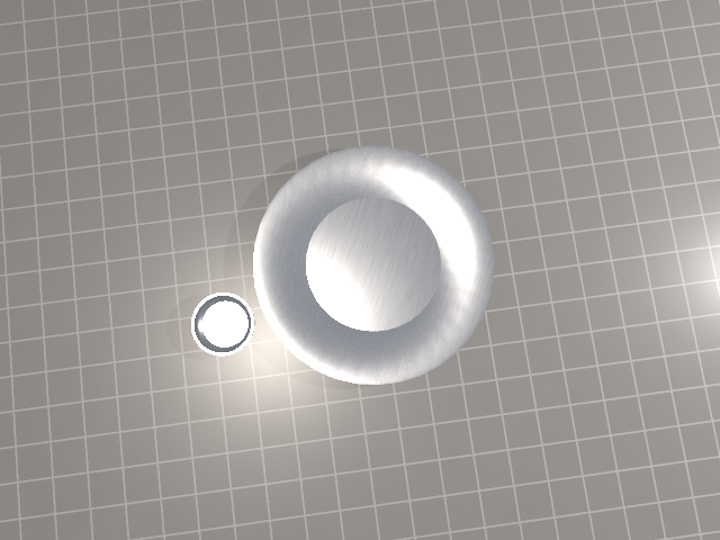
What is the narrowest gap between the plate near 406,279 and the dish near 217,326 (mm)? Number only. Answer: 9
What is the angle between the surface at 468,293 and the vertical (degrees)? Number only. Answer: 81
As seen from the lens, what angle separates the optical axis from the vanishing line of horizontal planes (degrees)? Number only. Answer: 83
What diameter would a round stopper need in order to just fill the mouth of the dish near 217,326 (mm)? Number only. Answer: 51
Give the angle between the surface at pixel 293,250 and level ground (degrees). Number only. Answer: 19
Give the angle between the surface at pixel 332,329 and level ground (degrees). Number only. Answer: 20
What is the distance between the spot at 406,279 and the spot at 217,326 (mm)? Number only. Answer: 176
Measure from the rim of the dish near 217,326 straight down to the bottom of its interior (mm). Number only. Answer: 9
